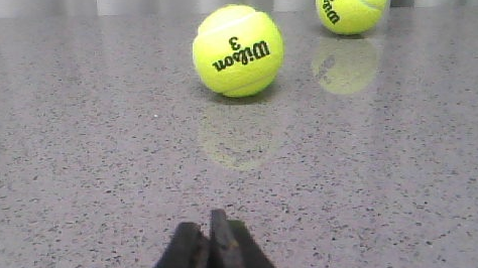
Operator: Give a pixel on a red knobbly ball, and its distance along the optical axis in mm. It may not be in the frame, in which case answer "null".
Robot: null
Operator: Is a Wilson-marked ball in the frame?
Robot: yes
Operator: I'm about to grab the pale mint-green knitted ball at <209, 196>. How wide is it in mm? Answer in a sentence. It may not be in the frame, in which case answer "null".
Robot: null
